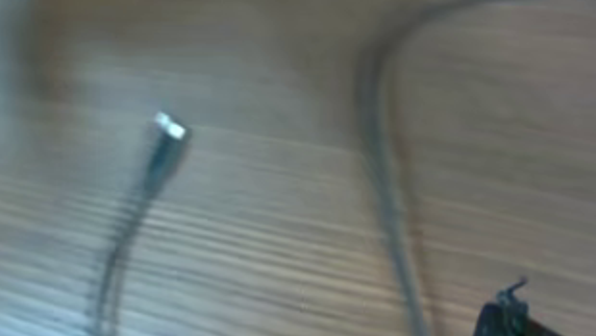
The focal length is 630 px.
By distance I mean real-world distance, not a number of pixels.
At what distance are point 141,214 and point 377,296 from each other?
0.406 feet

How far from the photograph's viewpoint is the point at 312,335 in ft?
1.007

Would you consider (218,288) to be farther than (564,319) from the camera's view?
Yes

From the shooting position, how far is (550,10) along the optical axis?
283 millimetres

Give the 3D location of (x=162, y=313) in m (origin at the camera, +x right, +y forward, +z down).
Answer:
(-0.070, 0.323, 0.075)

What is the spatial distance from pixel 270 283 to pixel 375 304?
4.9 cm

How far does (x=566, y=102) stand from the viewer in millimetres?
282

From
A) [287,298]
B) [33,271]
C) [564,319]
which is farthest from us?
[33,271]

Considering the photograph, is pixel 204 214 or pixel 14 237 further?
pixel 14 237

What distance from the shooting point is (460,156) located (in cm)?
29.1

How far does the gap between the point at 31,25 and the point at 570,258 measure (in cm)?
29.3

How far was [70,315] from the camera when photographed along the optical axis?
1.103ft

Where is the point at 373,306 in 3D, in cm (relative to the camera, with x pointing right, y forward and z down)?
(3.2, 30.1, 6.2)

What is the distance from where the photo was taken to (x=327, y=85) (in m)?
0.303

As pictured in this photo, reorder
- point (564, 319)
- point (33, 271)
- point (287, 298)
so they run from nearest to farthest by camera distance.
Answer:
point (564, 319) < point (287, 298) < point (33, 271)

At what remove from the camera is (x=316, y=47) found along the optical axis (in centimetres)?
30.4

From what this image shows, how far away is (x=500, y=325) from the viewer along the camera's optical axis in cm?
9.7

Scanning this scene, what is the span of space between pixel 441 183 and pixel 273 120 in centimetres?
8.0

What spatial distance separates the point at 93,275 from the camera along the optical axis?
13.08 inches

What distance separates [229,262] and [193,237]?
22 millimetres

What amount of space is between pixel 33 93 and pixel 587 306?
11.33 inches

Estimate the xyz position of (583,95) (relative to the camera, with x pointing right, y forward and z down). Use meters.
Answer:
(0.114, 0.281, -0.031)
